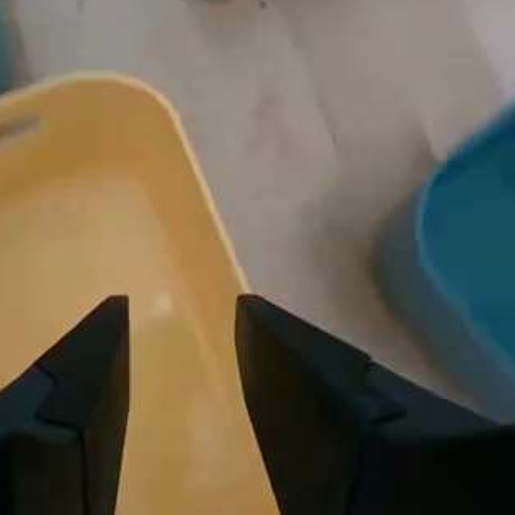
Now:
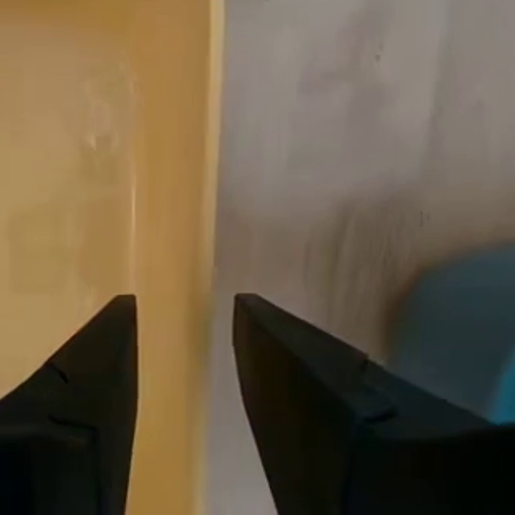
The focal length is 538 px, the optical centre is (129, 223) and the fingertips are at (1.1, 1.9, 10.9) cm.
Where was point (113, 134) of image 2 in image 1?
[140, 223]
